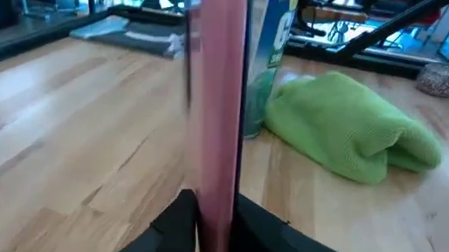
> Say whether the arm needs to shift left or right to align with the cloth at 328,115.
Confirmed: right.
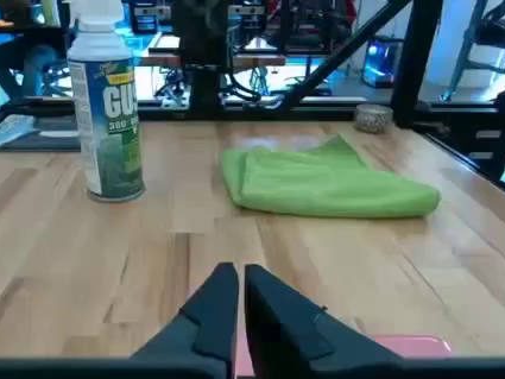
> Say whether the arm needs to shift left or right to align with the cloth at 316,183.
Confirmed: right.
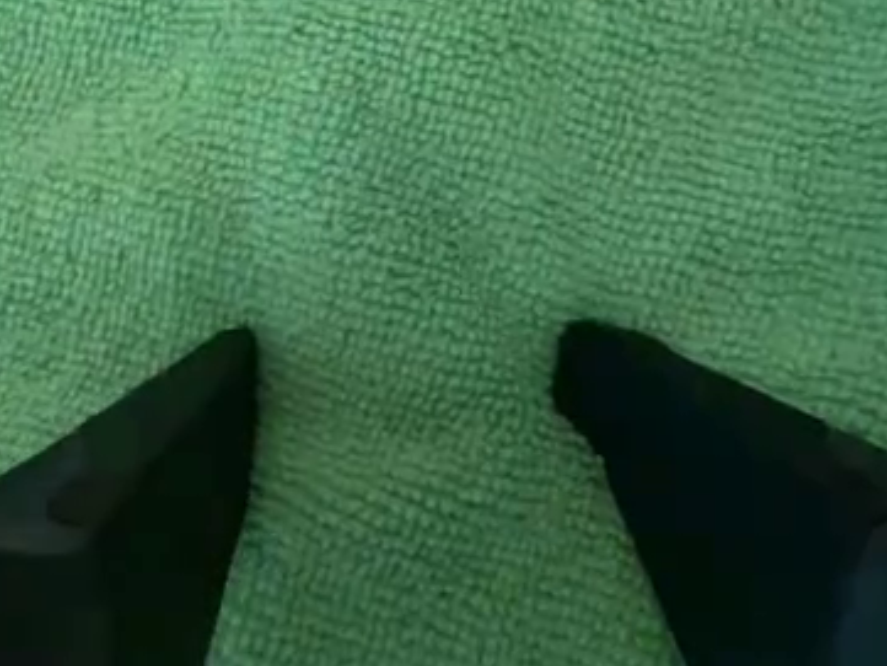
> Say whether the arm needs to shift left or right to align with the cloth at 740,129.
Confirmed: right.
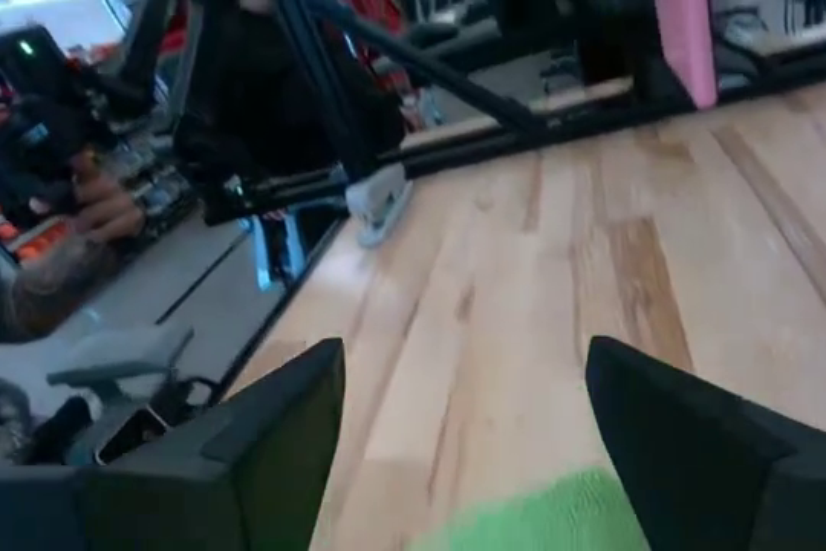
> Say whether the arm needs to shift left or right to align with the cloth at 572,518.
Confirmed: right.
